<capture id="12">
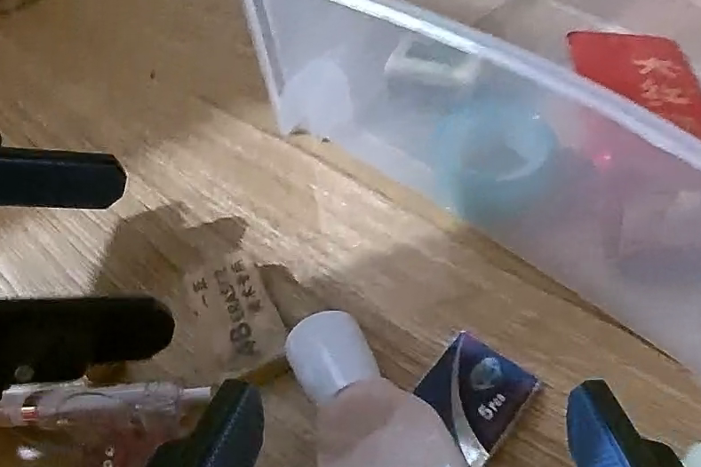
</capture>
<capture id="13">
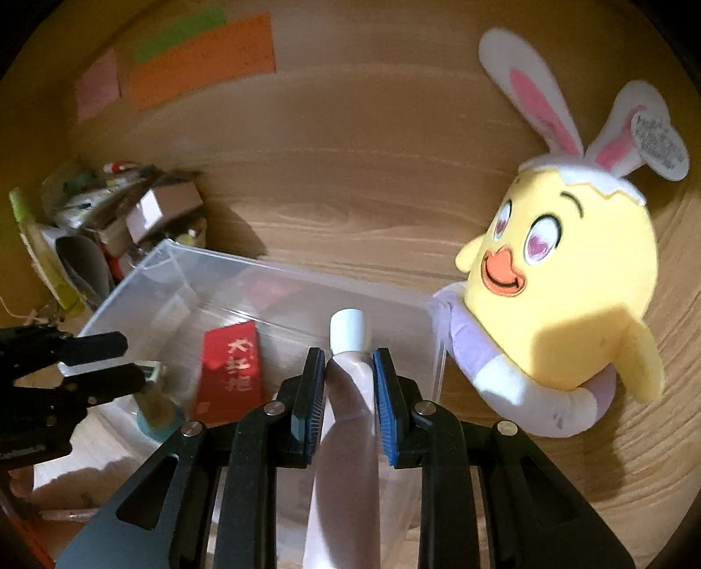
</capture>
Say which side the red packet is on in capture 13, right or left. left
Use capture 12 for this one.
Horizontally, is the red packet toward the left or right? right
